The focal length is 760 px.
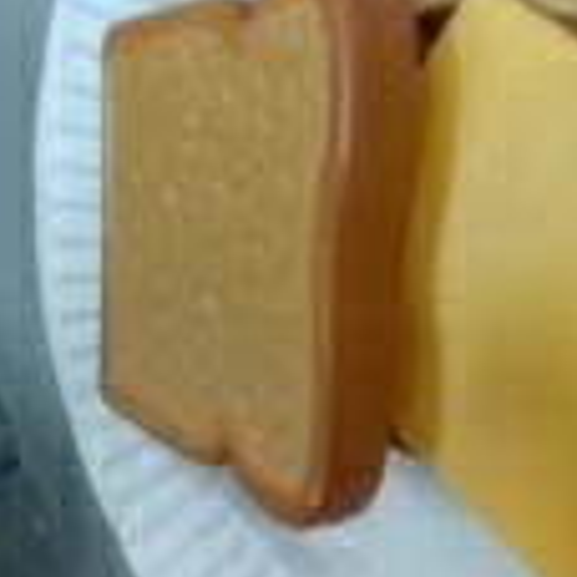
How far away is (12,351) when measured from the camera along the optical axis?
0.233m

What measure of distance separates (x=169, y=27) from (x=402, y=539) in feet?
0.346

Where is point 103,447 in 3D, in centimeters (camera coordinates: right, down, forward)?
(-4.4, 3.8, 18.3)

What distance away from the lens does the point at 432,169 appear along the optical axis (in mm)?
113

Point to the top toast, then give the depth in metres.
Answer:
[235,260], 0.124 metres

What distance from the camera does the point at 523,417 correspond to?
0.108 m

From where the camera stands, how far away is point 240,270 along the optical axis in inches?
4.83

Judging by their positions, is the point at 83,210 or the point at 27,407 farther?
the point at 27,407

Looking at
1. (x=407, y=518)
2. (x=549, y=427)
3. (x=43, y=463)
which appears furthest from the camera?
(x=43, y=463)

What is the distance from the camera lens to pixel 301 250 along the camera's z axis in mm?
109

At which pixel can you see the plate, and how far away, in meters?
(73, 321), 0.187 meters

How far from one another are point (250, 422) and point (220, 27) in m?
0.063

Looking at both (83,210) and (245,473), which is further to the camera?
(83,210)

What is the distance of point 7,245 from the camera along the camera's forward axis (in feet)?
0.751

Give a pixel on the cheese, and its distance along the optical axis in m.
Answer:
(498, 296), 0.109 m

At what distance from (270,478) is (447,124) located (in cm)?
5.9

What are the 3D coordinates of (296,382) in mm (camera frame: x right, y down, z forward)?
(1, 14, 111)

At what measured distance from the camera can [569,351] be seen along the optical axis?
10.3cm

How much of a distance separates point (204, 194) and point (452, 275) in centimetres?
4.5

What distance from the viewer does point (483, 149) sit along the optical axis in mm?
108
